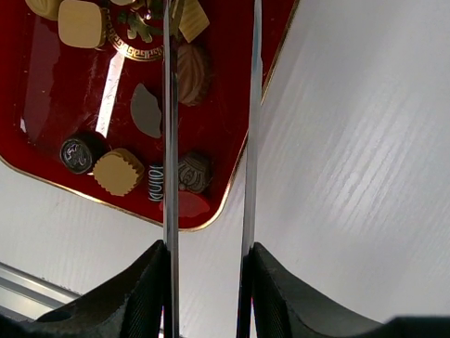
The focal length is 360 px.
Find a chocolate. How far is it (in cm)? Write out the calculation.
Position in the image: (193, 59)
Edges: (193, 45), (193, 105)
Size in pixels = 105 − 45 = 60 px
True size ≈ 3.3 cm
Distance from the camera = focal length × true size / size in pixels = 360 × 3.3 / 60 = 19.8 cm
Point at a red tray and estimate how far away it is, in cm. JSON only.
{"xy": [45, 87], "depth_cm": 23.9}
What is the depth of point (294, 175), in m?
0.234
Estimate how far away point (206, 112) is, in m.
0.227
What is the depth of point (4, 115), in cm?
24.1
